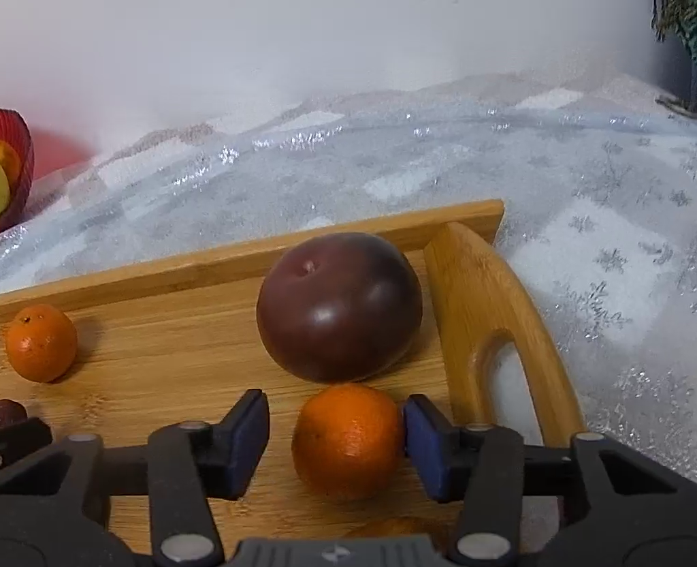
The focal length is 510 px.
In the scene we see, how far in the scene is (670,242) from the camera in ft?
0.781

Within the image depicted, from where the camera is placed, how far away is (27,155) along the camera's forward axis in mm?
442

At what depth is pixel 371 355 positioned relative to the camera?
0.607 ft

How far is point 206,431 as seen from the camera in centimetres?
10.0

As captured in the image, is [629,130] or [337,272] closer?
[337,272]

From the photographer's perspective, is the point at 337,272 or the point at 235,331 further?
the point at 235,331

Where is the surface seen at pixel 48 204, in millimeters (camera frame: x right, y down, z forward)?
(-314, -83, 462)

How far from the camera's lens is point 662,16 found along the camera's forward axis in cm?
38.2

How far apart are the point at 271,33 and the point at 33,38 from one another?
289 millimetres

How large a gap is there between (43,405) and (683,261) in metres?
0.347

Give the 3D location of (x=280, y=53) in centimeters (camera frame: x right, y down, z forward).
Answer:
(-7.2, -24.7, 50.3)

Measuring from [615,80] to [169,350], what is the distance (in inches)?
18.66

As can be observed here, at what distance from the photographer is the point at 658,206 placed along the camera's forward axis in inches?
10.37

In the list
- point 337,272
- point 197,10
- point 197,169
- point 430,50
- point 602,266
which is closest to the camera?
point 337,272

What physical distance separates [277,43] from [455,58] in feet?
0.635

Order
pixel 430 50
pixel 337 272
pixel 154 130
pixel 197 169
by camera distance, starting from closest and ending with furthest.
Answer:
pixel 337 272, pixel 197 169, pixel 430 50, pixel 154 130

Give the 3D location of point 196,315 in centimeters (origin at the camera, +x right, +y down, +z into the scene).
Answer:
(-7.8, 1.6, 25.3)

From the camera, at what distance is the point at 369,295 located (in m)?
0.181

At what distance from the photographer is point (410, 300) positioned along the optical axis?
0.188 metres

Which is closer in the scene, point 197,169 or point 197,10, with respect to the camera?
point 197,169

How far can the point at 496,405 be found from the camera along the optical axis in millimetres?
179

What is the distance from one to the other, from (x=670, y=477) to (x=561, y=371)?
8.5 centimetres

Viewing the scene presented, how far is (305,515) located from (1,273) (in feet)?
1.117
